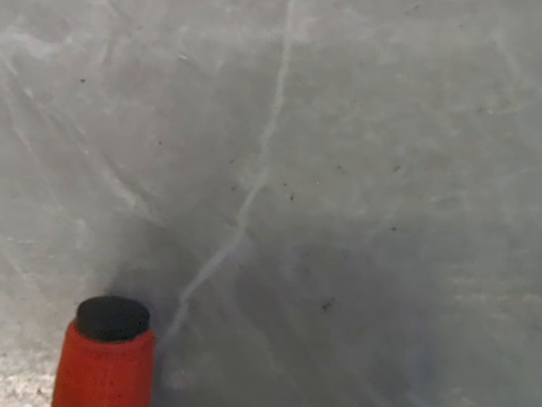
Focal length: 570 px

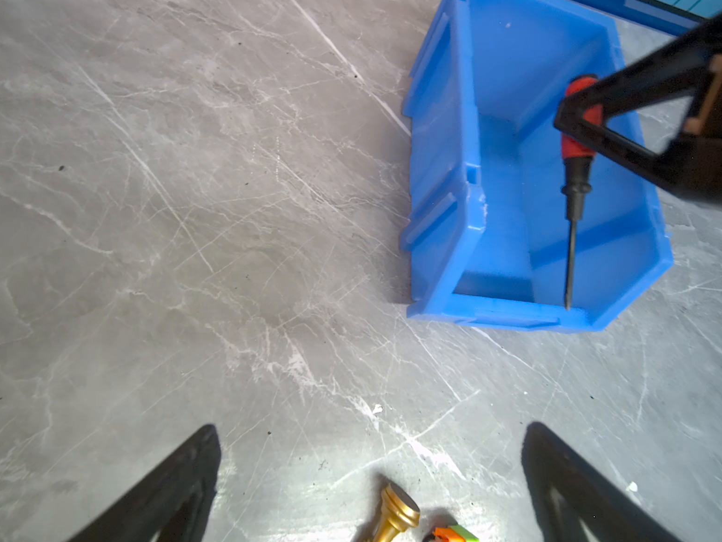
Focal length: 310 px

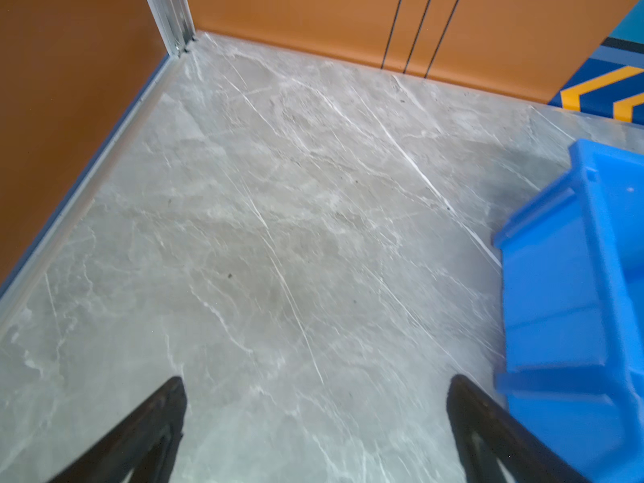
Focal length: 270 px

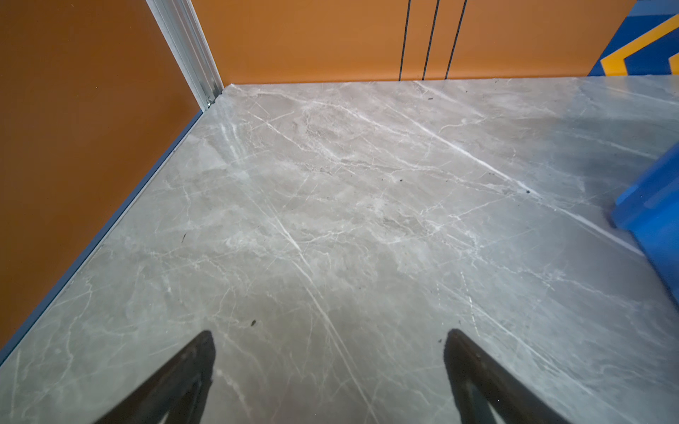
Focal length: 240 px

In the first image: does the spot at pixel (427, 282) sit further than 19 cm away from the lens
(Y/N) N
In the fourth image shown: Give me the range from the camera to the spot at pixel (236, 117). roughly 33.8 cm
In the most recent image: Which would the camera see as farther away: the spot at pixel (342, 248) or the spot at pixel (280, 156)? the spot at pixel (280, 156)
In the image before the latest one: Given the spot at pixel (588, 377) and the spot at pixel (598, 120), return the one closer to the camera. the spot at pixel (588, 377)
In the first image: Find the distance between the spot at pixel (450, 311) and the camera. roughly 12.6 cm
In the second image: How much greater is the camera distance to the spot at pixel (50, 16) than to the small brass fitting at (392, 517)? roughly 5.4 cm
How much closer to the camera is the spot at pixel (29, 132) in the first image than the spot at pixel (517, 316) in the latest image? 3.5 cm
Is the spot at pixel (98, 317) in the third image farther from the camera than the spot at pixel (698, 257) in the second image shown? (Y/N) N
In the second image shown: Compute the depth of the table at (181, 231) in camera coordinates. roughly 23.9 cm
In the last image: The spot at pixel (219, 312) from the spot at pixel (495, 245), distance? roughly 21.4 cm
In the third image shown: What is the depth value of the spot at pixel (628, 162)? roughly 21.2 cm
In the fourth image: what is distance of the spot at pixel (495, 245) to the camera roughly 18.6 cm
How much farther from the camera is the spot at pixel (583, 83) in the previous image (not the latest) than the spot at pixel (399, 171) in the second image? 11.4 cm
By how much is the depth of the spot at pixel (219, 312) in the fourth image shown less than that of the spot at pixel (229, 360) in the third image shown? 6.0 cm
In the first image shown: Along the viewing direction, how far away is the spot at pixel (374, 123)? roughly 12.0 cm
